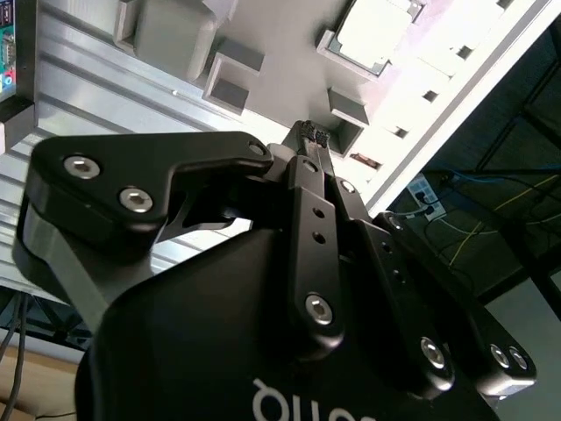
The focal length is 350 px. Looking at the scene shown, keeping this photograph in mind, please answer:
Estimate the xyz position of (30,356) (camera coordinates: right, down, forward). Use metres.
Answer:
(-0.651, 0.386, 0.899)

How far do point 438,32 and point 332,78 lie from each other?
0.285 ft

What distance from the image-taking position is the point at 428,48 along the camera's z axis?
274mm

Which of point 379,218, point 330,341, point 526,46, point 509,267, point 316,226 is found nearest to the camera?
point 330,341

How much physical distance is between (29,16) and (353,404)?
1.088 feet

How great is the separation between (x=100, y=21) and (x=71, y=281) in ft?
0.90

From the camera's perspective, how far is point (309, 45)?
0.27 meters

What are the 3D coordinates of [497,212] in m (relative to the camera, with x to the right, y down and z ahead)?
(0.865, 0.014, 1.362)

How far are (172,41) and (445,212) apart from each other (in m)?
1.44

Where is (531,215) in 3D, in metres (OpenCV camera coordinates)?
(1.006, 0.024, 1.366)

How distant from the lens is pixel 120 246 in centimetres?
7.3

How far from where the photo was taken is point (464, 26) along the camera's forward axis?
26.2 cm

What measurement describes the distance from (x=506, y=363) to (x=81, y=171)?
114mm

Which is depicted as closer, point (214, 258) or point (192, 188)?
point (214, 258)

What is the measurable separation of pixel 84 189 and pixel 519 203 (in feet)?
5.20

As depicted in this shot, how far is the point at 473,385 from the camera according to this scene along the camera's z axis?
9.1cm

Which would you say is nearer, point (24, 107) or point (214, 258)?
point (214, 258)

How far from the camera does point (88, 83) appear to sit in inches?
12.00

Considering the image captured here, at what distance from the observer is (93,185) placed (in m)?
0.07

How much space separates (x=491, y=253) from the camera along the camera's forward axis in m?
1.51

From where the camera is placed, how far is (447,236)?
1.47m

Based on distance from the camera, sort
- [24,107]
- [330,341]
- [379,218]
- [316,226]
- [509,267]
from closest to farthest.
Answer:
[330,341]
[316,226]
[379,218]
[24,107]
[509,267]

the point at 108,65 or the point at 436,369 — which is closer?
the point at 436,369
